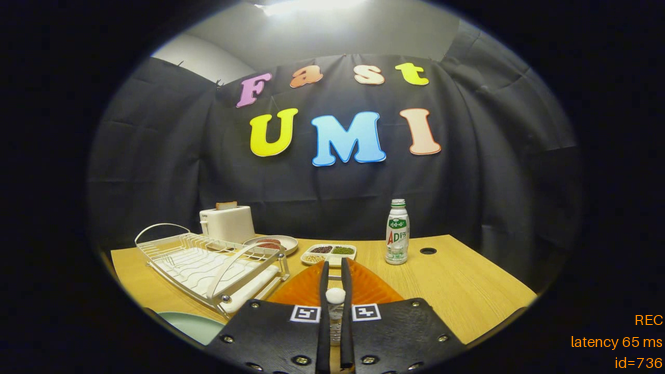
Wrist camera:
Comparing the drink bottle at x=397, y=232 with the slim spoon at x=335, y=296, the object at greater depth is the drink bottle.
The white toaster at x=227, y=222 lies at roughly 0.484 m from the camera.
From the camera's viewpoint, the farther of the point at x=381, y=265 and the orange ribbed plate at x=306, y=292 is the point at x=381, y=265.
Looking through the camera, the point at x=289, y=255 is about 0.472 m away.
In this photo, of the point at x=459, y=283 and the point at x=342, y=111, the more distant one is the point at x=342, y=111.
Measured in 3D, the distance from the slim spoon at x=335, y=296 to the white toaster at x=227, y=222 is 0.551 m.
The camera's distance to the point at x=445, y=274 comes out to 0.284 m.
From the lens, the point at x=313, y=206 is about 0.726 m away.
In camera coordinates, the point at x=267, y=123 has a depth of 0.737 m.
